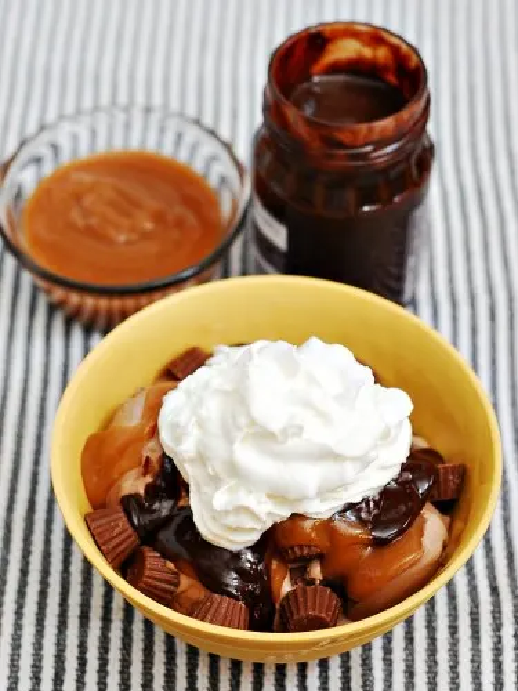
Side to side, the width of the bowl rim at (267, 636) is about 5.3 inches.
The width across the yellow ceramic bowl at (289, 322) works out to 6.0 inches.
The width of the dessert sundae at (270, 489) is 4.6 inches.
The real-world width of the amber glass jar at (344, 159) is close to 2.6 inches.
